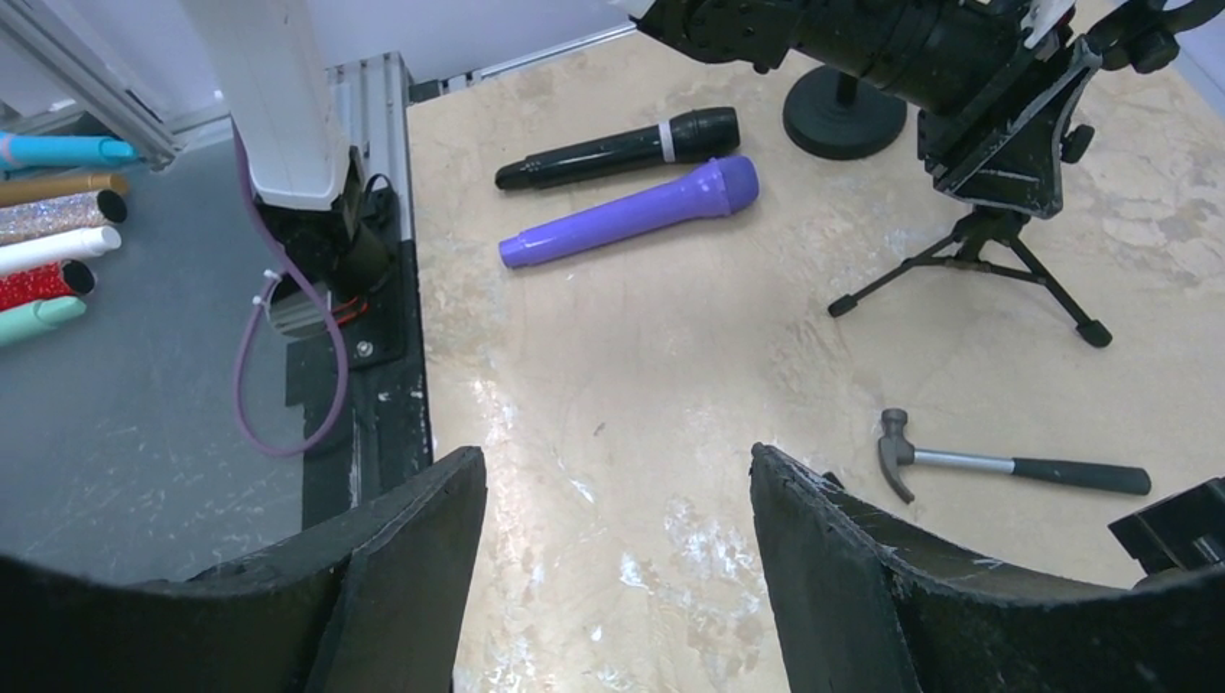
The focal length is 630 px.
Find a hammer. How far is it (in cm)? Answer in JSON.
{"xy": [1124, 480], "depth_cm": 40.4}
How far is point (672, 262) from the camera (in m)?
0.552
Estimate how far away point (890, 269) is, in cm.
51.1
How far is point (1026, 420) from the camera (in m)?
0.442
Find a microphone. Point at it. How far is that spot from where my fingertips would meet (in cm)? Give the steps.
Where the fingertips would meet: pixel (616, 466), depth ≈ 14.8 cm
Microphone: pixel (717, 191), depth ≈ 52.7 cm
Ahead = object depth - fingertip depth = 52.7 - 14.8 = 37.9 cm
Right of the fingertips ≈ 8.0 cm
Down from the fingertips ≈ -16.4 cm
Straight-line distance = √(ahead² + right² + down²) = √(37.9² + 8.0² + (-16.4)²) = 42.1 cm
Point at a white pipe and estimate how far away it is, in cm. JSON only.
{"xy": [78, 244], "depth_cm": 65.7}
